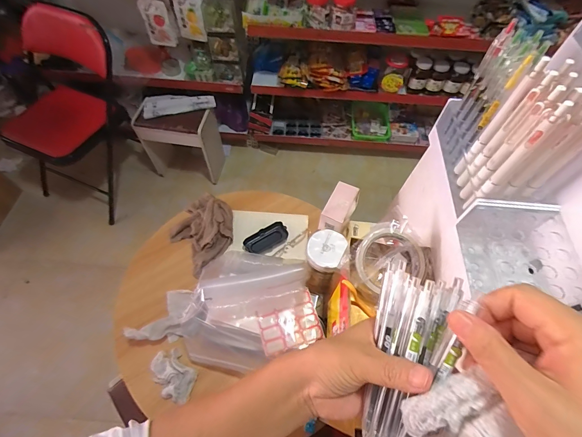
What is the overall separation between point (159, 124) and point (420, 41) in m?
1.183

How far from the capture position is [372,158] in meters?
1.798

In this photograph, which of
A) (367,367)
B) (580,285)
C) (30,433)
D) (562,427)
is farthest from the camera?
(30,433)

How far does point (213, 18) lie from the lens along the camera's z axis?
4.104 ft

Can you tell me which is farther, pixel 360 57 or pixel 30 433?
pixel 360 57

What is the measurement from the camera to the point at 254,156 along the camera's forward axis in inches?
68.28

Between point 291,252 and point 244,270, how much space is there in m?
0.159

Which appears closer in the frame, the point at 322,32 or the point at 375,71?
the point at 322,32

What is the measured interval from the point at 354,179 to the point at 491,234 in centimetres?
154.6

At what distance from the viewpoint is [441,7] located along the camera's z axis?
1.450 meters

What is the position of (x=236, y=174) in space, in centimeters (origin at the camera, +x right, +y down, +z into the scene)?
(-30.3, -24.6, 171.1)

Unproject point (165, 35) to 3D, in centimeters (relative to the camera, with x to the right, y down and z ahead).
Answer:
(-56.5, -82.4, 139.0)

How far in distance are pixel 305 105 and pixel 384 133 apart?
1.503 feet

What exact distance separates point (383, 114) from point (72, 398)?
1.964 metres

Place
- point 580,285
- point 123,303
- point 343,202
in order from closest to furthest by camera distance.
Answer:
1. point 580,285
2. point 343,202
3. point 123,303

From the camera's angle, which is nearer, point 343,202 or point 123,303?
point 343,202

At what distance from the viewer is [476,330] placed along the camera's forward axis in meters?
0.192

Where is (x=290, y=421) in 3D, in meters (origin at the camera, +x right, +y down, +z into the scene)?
(-0.001, 0.174, 0.265)

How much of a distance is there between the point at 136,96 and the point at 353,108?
116.2cm

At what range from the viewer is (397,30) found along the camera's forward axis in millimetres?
1248

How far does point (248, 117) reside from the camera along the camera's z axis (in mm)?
1646

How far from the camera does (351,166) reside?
179.8 cm

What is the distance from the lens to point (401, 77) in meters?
1.409
